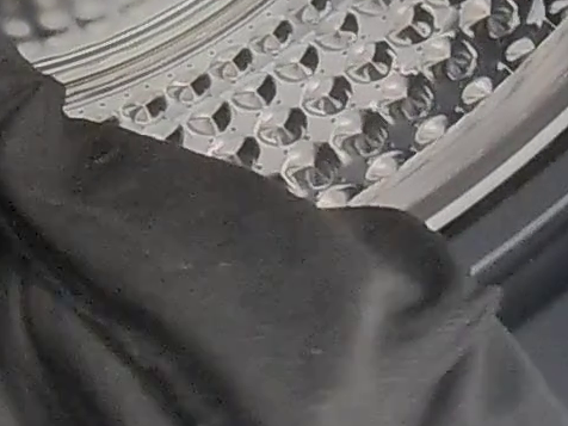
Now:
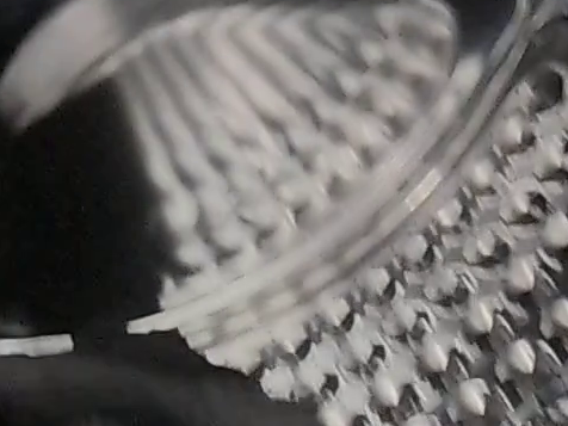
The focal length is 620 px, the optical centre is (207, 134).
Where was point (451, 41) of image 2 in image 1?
out of view
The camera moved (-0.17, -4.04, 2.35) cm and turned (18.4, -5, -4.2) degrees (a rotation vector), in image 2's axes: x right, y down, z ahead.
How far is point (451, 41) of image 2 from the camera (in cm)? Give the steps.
Same point in image 1: out of view, so can't triangulate
Depth by eye ≈ 31.7 cm
